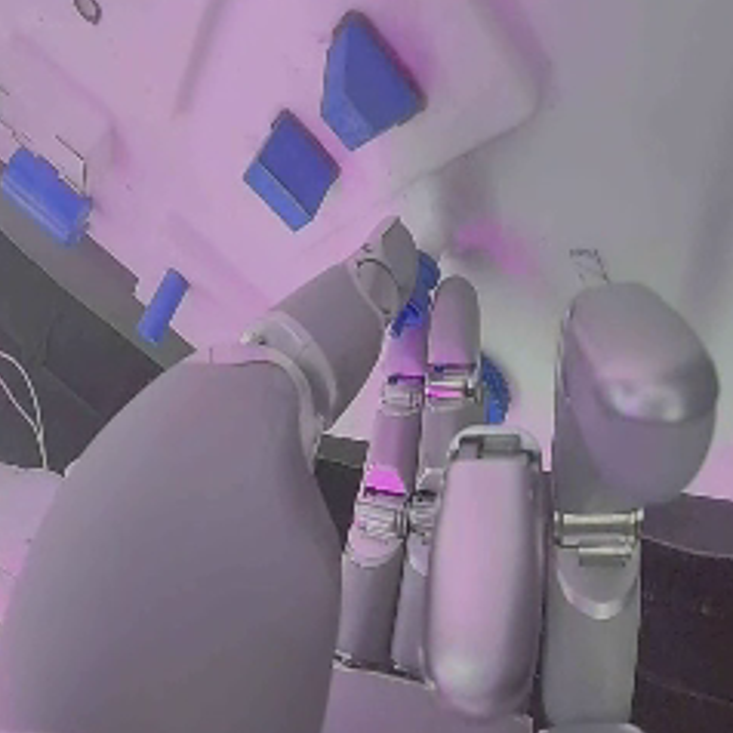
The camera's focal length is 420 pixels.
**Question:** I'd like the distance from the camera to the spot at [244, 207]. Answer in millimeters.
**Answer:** 168 mm

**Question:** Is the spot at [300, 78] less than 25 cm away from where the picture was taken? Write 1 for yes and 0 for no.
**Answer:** 1

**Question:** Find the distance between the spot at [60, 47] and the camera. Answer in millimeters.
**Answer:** 127 mm

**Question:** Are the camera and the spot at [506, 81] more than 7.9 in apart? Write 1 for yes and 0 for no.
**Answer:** 0

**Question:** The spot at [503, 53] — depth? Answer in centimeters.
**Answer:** 7.8 cm

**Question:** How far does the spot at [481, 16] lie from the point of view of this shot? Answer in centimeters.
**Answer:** 7.5 cm

